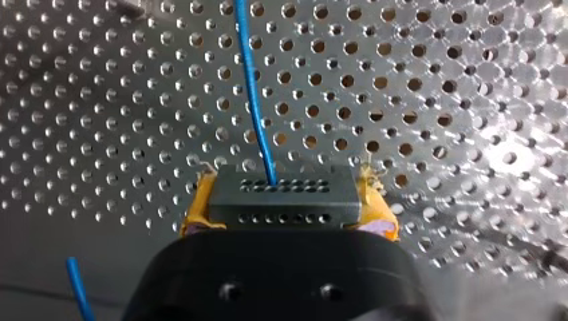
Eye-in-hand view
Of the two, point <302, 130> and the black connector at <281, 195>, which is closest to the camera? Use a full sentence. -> Comparing point <302, 130> with the black connector at <281, 195>, the nearer to the camera is the black connector at <281, 195>.
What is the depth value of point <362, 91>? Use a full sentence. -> Looking through the camera, point <362, 91> is about 25.0 centimetres away.
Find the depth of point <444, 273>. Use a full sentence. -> The depth of point <444, 273> is 26.0 centimetres.
